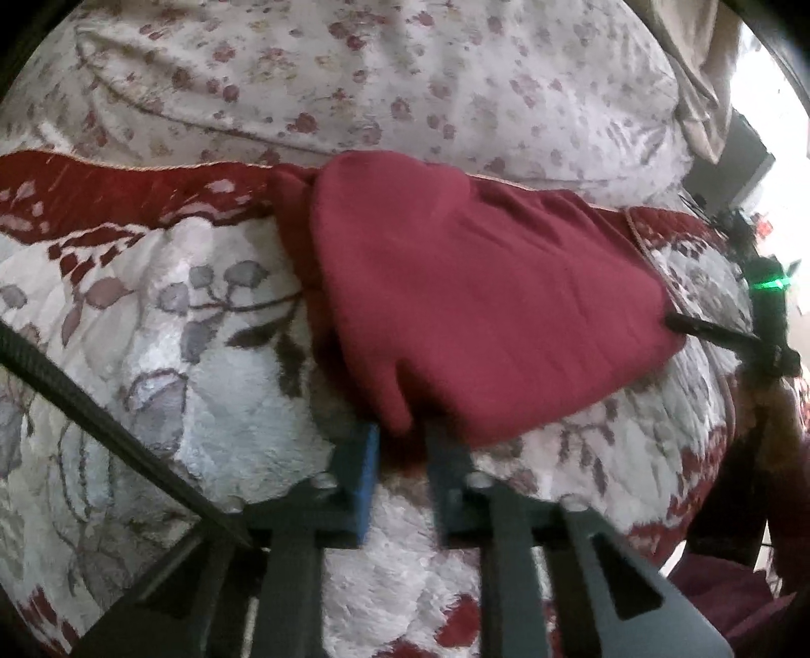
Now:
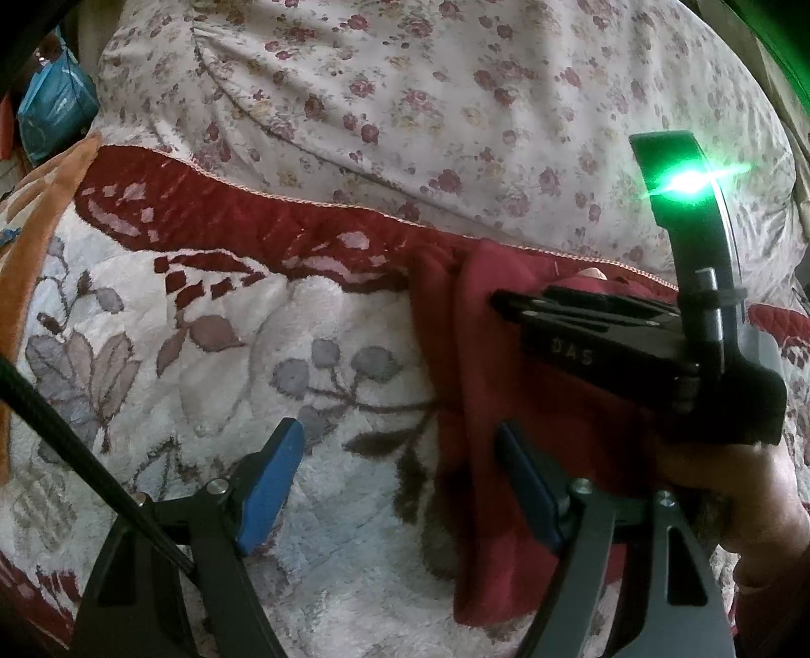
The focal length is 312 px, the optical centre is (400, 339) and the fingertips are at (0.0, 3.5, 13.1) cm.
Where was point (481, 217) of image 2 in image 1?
[336, 150]
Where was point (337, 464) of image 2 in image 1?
[222, 360]
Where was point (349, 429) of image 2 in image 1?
[228, 330]
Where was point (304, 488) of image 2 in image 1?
[196, 390]
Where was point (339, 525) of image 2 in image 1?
[233, 416]
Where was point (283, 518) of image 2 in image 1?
[184, 423]
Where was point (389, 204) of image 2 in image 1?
[251, 154]
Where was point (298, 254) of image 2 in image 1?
[172, 210]
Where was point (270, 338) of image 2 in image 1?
[152, 274]
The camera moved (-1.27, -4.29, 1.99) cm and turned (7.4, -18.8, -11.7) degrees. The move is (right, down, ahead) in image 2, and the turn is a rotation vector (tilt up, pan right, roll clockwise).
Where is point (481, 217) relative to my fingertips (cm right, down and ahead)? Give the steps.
Match in image 1: (336, 150)
Lens distortion: too large to triangulate
Estimated depth: about 30.5 cm
Right of the camera: about 8.5 cm
Down from the camera: about -12.9 cm
Offset = (right, down, depth) - fingertips = (8.5, -12.9, 30.5) - (0.0, 3.5, 13.1) = (8.5, -16.4, 17.4) cm
Between the fingers? no
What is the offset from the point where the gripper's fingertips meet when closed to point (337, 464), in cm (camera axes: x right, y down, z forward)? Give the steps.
Match in image 1: (222, 360)
Lens distortion: too large to triangulate
Estimated depth: about 13.8 cm
Right of the camera: about -3.0 cm
Down from the camera: about 6.0 cm
Offset = (right, down, depth) - fingertips = (-3.0, 6.0, 13.8) - (0.0, 3.5, 13.1) = (-3.0, 2.5, 0.7) cm
Between the fingers? no
